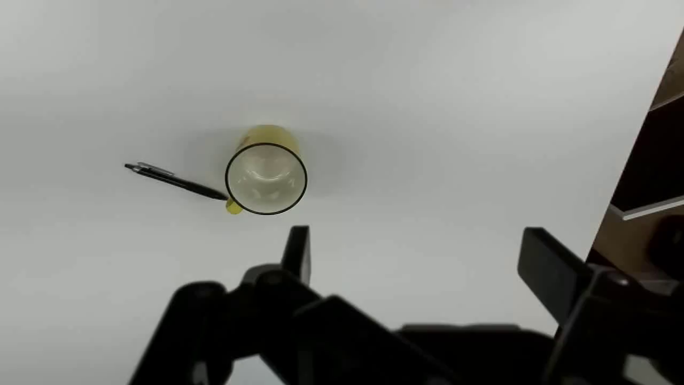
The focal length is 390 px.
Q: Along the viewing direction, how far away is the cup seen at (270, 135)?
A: From the lens, the cup seen at (270, 135) is about 0.49 m away.
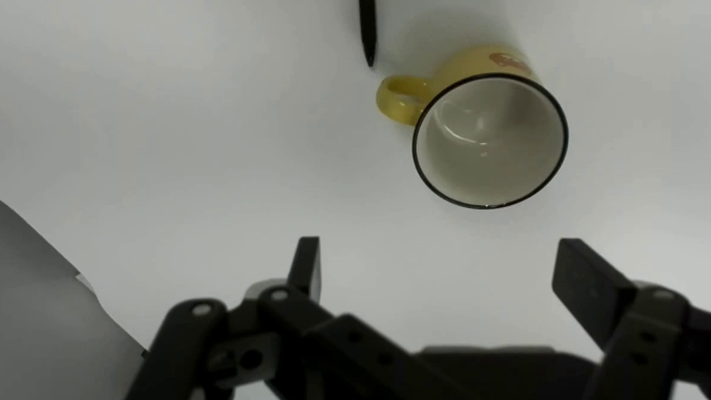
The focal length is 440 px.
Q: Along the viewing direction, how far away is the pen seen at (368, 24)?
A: From the lens, the pen seen at (368, 24) is about 0.33 m away.
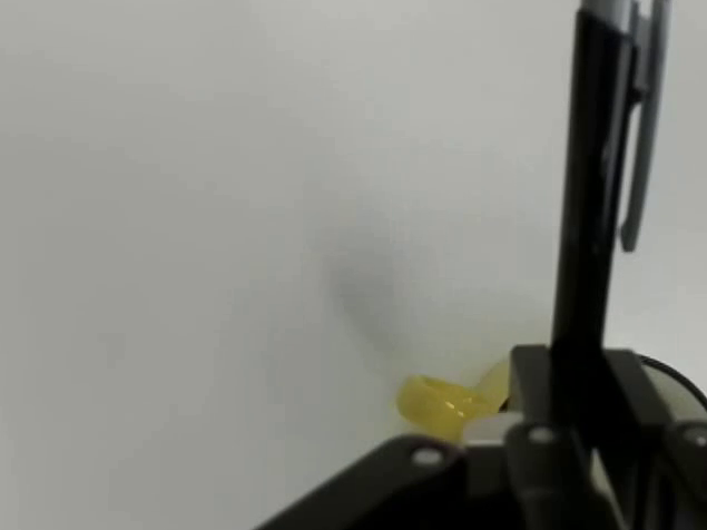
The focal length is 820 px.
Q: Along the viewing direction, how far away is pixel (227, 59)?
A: From the lens, pixel (227, 59) is about 0.38 m away.
